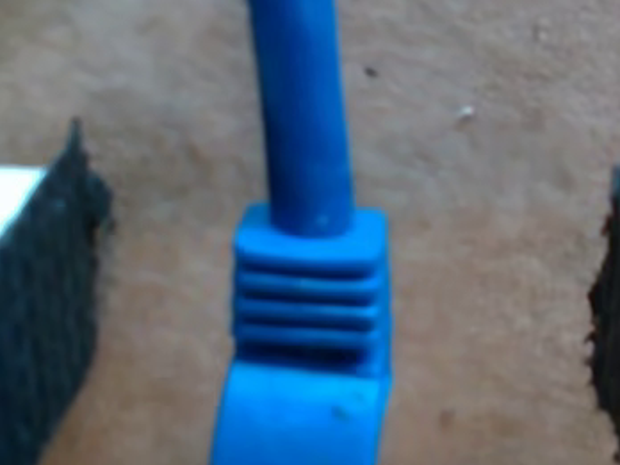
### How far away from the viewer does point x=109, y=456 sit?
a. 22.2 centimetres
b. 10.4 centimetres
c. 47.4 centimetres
b. 10.4 centimetres

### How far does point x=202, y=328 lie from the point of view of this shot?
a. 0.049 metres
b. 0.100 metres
b. 0.100 metres

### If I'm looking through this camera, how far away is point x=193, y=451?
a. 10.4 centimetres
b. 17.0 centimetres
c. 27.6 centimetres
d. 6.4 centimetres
a. 10.4 centimetres

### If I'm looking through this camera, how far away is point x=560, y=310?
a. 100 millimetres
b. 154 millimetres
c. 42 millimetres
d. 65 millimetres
a. 100 millimetres

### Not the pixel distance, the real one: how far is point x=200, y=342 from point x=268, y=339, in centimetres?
1.2 centimetres

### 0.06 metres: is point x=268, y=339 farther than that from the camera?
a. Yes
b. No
a. Yes

